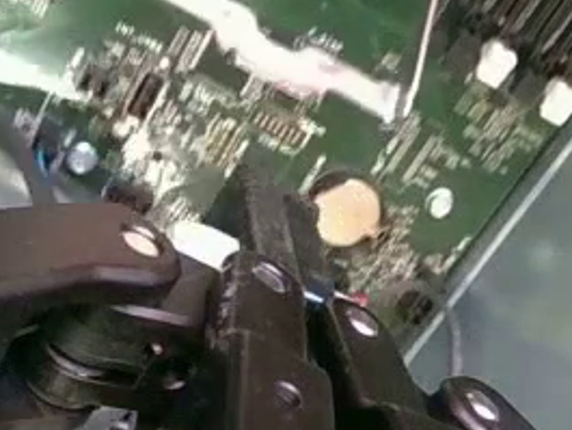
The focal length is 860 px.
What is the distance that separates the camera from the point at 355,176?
24.2 centimetres

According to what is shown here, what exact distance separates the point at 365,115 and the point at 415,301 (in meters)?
0.060

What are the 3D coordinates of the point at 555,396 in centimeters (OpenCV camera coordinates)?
(6.2, 4.2, 20.3)

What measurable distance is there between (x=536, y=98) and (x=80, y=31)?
123 mm

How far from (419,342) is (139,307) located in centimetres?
16.2

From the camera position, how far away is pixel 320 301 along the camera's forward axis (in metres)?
0.137

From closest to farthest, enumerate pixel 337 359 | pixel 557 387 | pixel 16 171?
pixel 337 359 → pixel 557 387 → pixel 16 171

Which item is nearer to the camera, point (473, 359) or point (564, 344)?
point (564, 344)

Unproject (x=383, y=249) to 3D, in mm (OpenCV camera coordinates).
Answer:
(28, 10, 256)

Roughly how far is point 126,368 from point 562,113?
6.03 inches

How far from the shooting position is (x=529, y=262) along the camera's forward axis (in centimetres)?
23.5

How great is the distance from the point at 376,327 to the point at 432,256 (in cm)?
12.7

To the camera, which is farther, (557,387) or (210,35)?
(210,35)

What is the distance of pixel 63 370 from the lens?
0.106 metres

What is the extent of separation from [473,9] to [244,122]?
0.213ft

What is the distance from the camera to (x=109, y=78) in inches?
8.86

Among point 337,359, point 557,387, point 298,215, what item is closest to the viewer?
point 337,359

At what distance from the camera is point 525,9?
0.230 metres

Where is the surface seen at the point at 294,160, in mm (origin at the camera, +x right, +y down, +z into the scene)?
(2, -15, 242)

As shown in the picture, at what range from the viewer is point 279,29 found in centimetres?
22.7

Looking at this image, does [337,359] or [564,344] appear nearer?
[337,359]

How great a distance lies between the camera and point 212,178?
24.1 cm

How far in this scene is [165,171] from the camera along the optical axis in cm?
23.8
